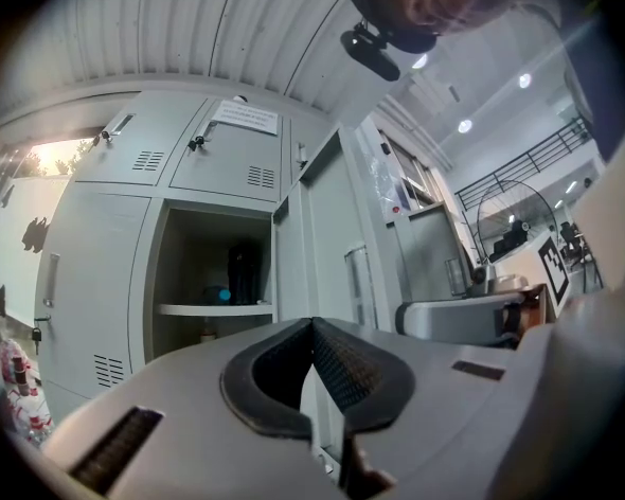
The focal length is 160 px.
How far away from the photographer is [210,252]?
539mm

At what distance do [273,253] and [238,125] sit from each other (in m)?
0.419

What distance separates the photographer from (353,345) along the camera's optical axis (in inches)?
2.83

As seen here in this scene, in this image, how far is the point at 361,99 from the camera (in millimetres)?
997

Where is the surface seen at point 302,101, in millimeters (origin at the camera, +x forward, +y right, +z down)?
(1188, -97, -1440)

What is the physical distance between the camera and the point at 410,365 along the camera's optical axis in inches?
1.99

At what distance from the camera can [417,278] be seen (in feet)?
1.222

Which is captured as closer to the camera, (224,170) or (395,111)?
(224,170)

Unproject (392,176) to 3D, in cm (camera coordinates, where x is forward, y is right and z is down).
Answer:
(178.3, 101.8, -92.9)

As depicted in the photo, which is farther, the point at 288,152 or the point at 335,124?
the point at 335,124

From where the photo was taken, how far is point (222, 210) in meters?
0.321

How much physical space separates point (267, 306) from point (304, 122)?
683mm

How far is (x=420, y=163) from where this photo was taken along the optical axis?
13.707 feet

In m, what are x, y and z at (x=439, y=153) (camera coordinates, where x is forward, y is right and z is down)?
(3.898, 4.183, -3.148)

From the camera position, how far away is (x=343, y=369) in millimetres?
73

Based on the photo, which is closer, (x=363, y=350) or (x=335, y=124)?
(x=363, y=350)

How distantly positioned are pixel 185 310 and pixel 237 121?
1.752 ft

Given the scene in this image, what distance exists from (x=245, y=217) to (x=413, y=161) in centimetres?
541.8

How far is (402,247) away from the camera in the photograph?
16.27 inches

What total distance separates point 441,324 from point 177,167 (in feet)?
1.628

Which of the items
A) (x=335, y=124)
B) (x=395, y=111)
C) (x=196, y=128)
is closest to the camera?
(x=196, y=128)

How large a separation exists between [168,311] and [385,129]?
185.66 inches

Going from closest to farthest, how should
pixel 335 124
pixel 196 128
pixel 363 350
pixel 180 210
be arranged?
pixel 363 350, pixel 180 210, pixel 196 128, pixel 335 124
